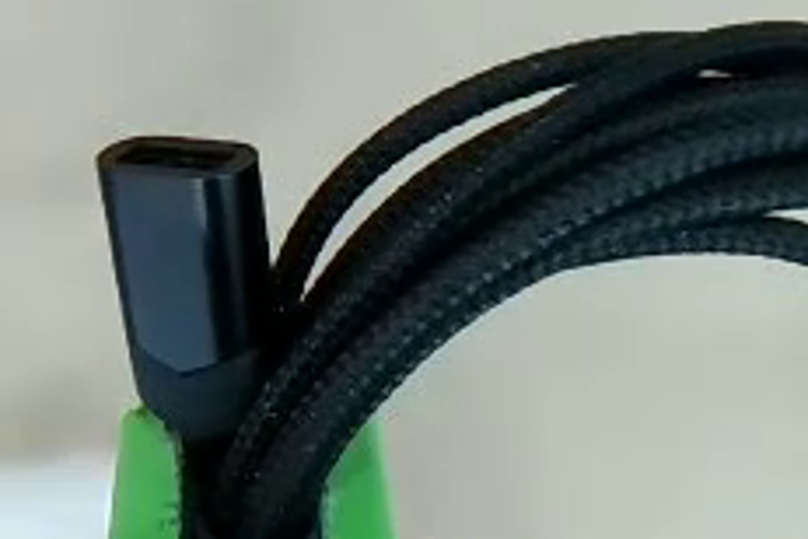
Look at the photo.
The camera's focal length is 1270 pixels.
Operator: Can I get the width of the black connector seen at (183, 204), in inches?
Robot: 0.6 in
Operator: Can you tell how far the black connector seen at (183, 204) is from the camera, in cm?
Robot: 12.5 cm
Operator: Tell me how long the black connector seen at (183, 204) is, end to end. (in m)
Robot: 0.033 m
